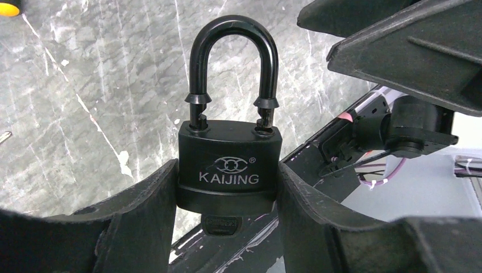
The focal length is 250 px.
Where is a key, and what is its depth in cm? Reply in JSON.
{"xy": [227, 224], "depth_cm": 13.5}
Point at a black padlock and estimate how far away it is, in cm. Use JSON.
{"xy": [229, 165], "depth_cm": 11.9}
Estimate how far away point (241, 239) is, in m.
0.355
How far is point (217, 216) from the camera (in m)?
0.126
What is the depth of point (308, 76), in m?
0.427
